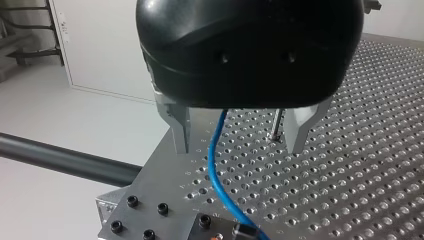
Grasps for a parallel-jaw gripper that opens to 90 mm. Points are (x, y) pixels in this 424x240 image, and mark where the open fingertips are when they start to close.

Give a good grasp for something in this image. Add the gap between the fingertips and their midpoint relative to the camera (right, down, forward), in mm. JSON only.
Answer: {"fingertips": [[203, 211], [236, 203]], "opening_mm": 30, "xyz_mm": [5, 69, 261]}

